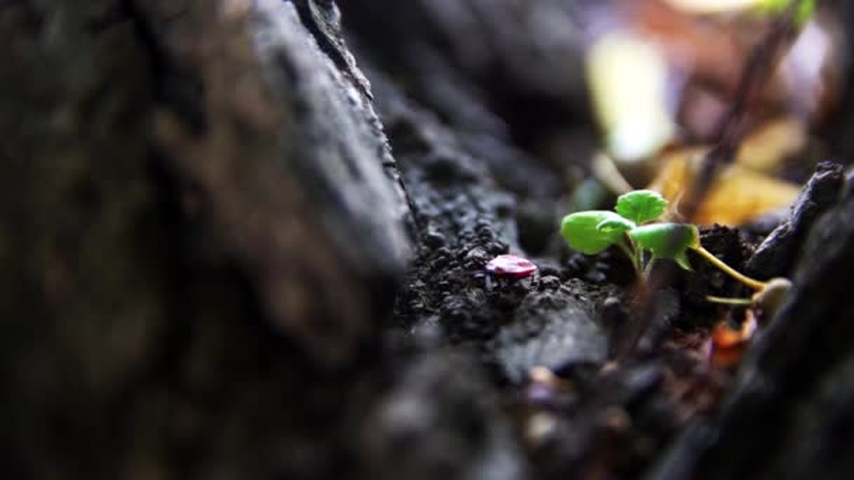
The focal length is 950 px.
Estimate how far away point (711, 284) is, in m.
0.15
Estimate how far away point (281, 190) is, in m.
0.12
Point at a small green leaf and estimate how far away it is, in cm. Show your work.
Position in the image: (592, 230)
Edges: (561, 233), (634, 225)
Size in pixels = sqrt((634 - 561)^2 + (233 - 225)^2) = 73 px
Actual size: about 1.2 cm
Distance = focal length * actual size / size in pixels = 950 * 1.2 / 73 = 15.6 cm
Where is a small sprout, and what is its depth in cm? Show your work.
Position in the image: (656, 243)
Edges: (569, 215), (785, 294)
Size in pixels = sqrt((785 - 569)^2 + (294 - 215)^2) = 230 px
Actual size: about 3.6 cm
Distance = focal length * actual size / size in pixels = 950 * 3.6 / 230 = 14.9 cm
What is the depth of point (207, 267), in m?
0.12
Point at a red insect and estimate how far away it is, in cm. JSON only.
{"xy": [510, 267], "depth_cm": 15.7}
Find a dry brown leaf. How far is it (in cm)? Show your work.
Position in the image: (724, 191)
Edges: (655, 178), (791, 202)
Size in pixels = sqrt((791 - 655)^2 + (202 - 178)^2) = 138 px
Actual size: about 3.1 cm
Distance = focal length * actual size / size in pixels = 950 * 3.1 / 138 = 21.3 cm
